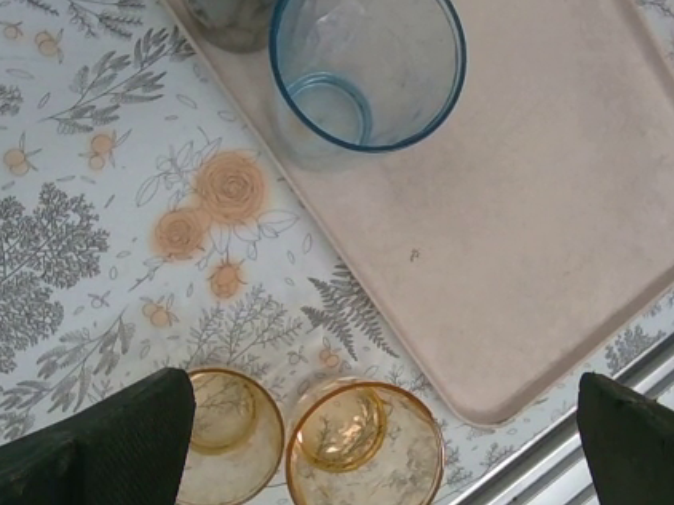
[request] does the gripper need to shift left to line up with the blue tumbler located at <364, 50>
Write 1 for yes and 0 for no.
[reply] 1
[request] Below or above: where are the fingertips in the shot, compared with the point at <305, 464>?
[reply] above
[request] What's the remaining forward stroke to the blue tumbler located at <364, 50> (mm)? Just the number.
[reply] 251
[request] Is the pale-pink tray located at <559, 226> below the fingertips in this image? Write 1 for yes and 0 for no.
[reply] 0
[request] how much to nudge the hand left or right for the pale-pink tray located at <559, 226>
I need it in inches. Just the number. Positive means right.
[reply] +4.8
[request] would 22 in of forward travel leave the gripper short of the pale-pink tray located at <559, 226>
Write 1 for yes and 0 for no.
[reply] 0
